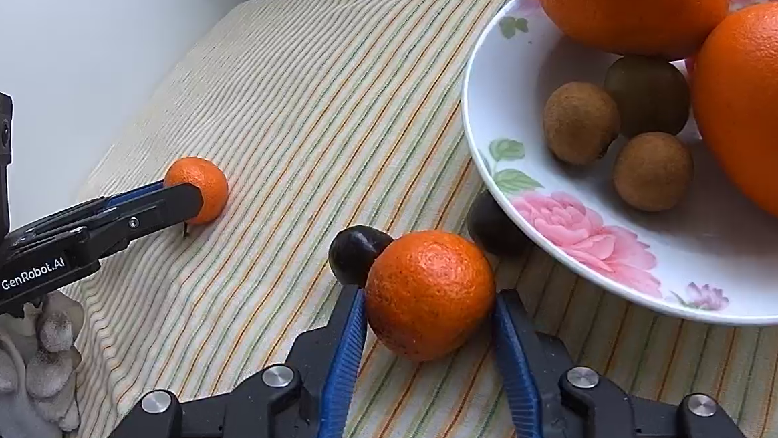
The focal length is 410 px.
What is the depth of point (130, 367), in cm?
15.9
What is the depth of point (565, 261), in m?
0.093
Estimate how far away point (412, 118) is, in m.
0.190
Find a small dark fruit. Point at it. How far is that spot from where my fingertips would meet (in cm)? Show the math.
Where the fingertips would meet: pixel (428, 308), depth: about 12.9 cm
Small dark fruit: pixel (355, 247), depth: about 13.5 cm
Forward = object depth - fingertip depth = 13.5 - 12.9 = 0.6 cm
Right of the fingertips: about -2.4 cm
Down from the fingertips: about -1.9 cm
Straight-line distance = sqrt(forward^2 + right^2 + down^2) = sqrt(0.6^2 + (-2.4)^2 + (-1.9)^2) = 3.1 cm
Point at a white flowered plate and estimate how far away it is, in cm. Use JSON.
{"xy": [708, 259], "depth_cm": 9.3}
